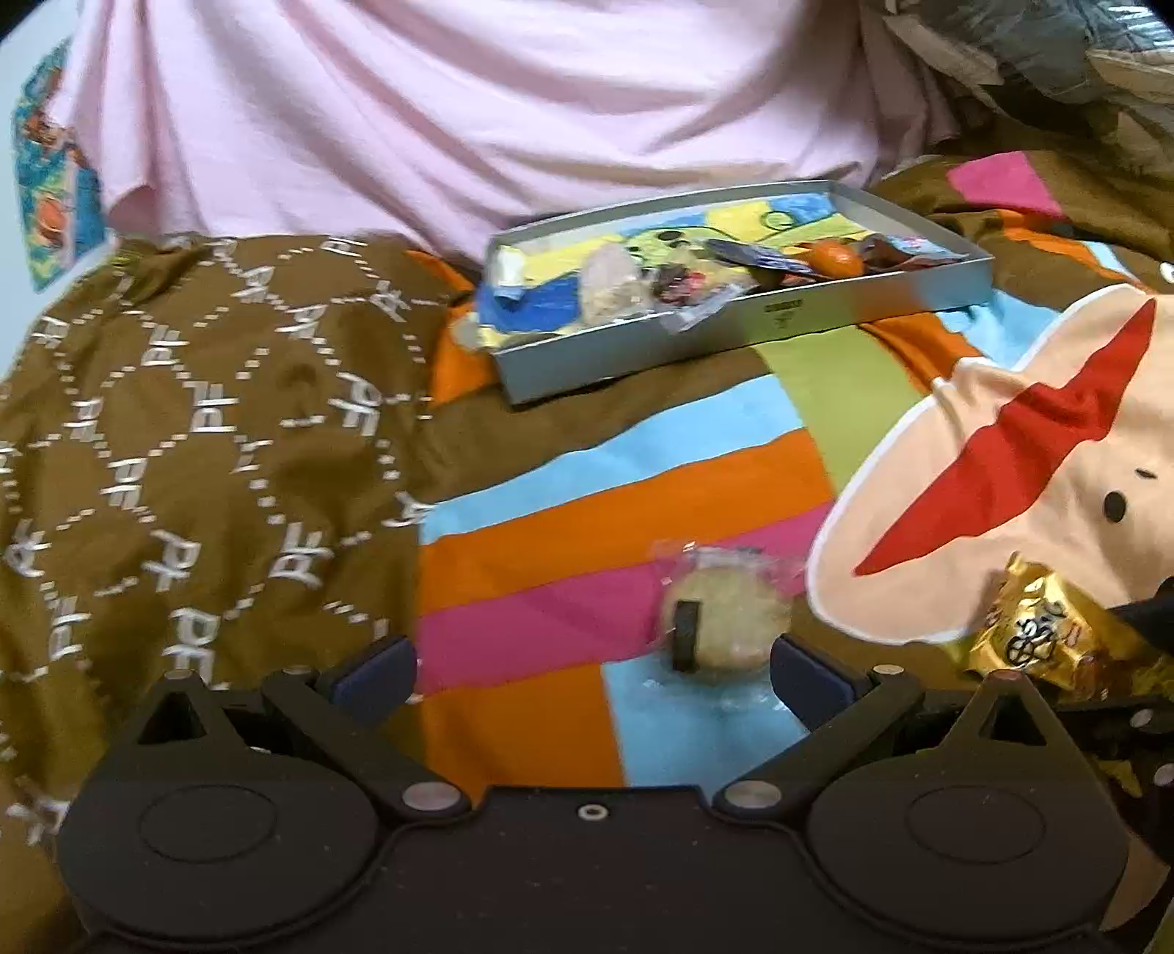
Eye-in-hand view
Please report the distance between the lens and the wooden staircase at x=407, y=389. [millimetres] I don't see a wooden staircase.
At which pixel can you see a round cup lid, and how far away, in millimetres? I can't spot any round cup lid.
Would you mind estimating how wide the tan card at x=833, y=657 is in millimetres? I'd need a view that shows the tan card, and this one doesn't.
Point to any blanket, then give the depth in millimetres. x=587, y=505, 250 mm
Find a wrapped cracker pack. Give the pixel, then the depth in millimetres. x=723, y=616, 186 mm
